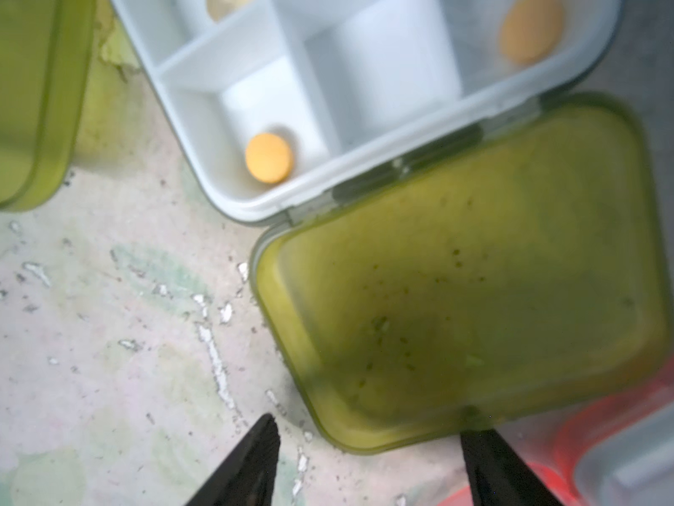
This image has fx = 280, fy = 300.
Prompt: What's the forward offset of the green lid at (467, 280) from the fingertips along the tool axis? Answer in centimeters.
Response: 0.9 centimeters.

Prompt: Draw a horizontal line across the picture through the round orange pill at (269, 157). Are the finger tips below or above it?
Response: Below.

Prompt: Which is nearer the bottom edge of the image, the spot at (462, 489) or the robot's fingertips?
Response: The spot at (462, 489).

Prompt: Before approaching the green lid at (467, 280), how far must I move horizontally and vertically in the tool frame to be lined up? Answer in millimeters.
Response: 30 millimeters right; 46 millimeters up.

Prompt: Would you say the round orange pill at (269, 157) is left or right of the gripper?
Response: Left.

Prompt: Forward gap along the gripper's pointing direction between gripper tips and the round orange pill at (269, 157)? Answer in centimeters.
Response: 1.6 centimeters.

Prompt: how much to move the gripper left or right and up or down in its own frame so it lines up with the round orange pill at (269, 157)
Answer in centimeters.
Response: 2.5 centimeters left; 7.7 centimeters up.

